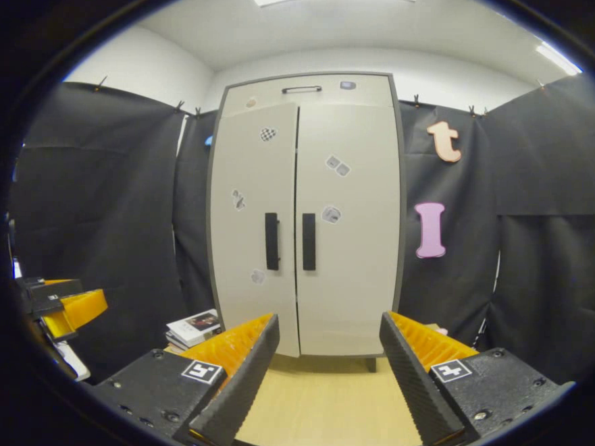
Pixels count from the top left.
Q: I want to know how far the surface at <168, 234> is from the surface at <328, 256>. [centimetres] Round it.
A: 99 cm
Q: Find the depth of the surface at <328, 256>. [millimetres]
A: 497 mm
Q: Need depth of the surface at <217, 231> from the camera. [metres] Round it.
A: 0.57 m
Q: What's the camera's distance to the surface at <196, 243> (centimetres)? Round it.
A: 112 cm
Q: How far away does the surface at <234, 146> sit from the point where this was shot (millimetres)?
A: 549 mm
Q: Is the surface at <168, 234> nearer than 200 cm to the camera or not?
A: Yep
